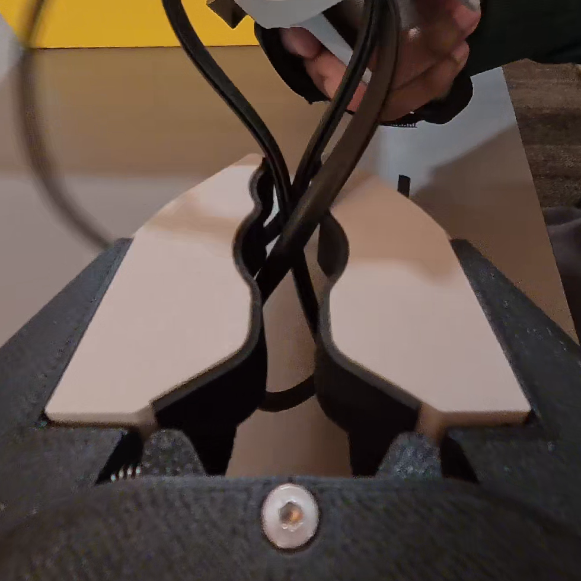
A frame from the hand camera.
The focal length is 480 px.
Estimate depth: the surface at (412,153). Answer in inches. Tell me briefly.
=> From the lens, the surface at (412,153) is about 10.4 inches away.
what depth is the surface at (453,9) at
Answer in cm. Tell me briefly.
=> The range from the camera to the surface at (453,9) is 16.5 centimeters.
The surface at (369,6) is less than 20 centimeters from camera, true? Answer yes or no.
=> Yes
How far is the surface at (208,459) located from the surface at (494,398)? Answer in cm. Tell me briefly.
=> A string stretched from the surface at (208,459) to the surface at (494,398) would measure 14.4 centimeters.
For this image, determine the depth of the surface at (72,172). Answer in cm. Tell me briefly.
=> The surface at (72,172) is at a depth of 28.3 centimeters.
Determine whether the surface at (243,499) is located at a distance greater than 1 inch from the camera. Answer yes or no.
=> Yes
